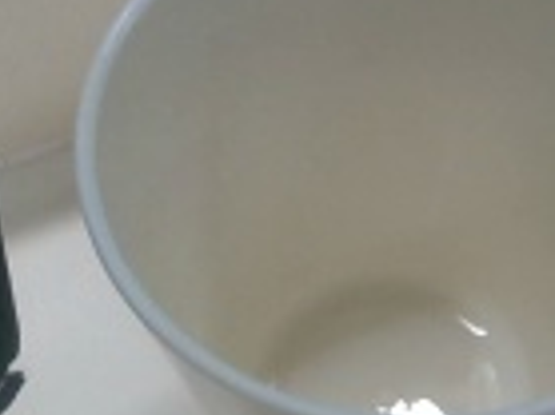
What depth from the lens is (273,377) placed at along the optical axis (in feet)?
0.609

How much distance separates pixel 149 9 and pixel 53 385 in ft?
0.345

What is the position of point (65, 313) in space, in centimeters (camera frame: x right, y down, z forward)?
(-4.7, 2.4, 19.9)

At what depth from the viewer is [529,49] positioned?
5.12 inches

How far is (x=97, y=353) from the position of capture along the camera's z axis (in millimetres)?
193

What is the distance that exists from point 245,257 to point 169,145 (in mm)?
42

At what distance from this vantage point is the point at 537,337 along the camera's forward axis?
0.171m

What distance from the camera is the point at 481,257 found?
6.82 inches

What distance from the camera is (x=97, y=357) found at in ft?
0.633

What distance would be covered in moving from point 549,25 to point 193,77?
52mm

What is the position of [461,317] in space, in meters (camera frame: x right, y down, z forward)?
(0.041, 0.024, 0.188)

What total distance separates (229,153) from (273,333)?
0.057m

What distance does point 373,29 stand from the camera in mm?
135

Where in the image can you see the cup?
(413, 189)

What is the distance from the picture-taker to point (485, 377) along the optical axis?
18.1 centimetres
